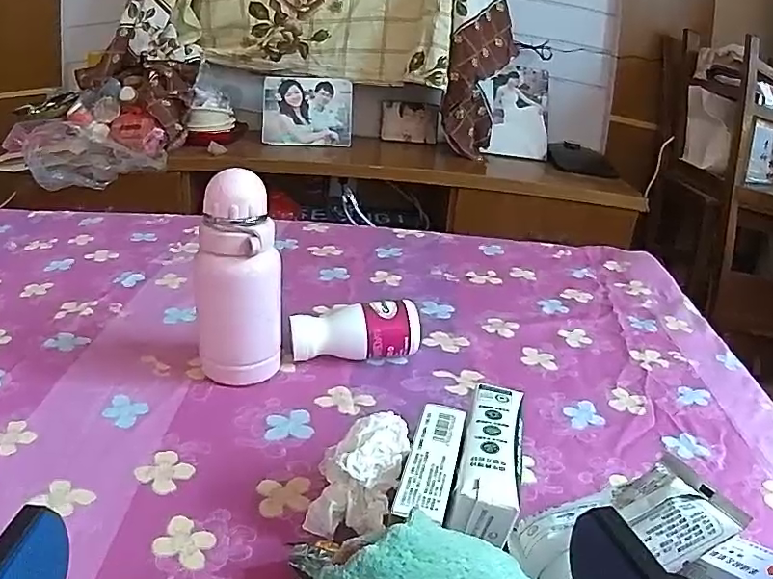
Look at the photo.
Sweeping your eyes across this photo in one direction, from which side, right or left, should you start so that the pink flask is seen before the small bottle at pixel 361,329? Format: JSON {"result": "left"}
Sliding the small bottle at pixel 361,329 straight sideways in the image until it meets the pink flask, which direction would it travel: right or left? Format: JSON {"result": "left"}
